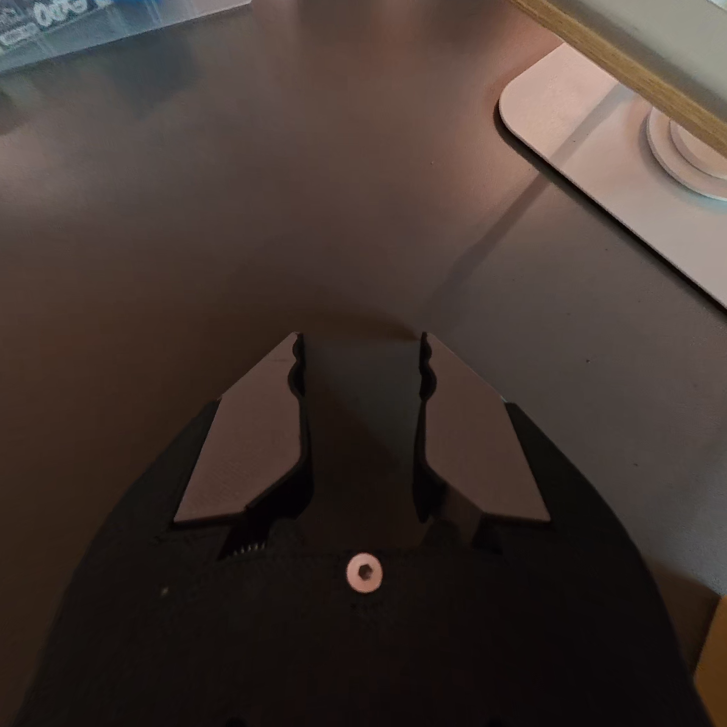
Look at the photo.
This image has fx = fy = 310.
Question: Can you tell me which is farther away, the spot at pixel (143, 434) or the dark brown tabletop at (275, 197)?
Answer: dark brown tabletop at (275, 197)

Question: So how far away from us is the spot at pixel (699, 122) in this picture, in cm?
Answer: 9.4

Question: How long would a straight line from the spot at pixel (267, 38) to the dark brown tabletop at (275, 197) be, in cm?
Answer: 12.5

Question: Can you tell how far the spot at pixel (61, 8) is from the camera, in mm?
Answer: 172

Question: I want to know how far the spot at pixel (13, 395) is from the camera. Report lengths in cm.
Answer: 14.7

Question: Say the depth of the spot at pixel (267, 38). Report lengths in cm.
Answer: 20.4

